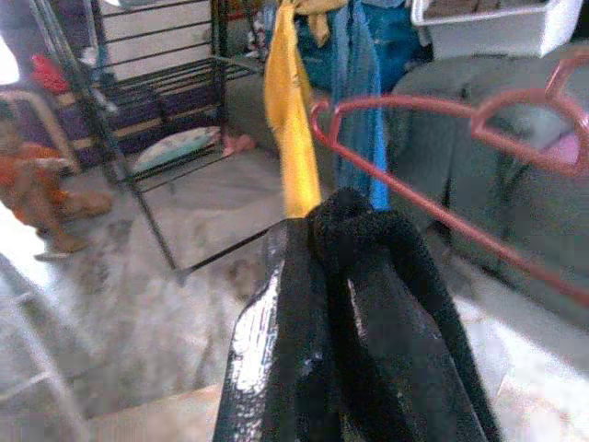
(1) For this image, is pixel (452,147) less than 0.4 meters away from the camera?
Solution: no
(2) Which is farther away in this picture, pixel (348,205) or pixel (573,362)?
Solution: pixel (573,362)
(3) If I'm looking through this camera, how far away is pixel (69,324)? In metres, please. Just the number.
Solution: 1.113
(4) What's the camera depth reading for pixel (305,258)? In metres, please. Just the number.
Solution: 0.073
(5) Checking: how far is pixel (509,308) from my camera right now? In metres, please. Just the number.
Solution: 1.011
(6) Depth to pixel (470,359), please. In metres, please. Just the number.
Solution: 0.082
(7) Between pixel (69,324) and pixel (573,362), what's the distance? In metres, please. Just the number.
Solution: 1.364
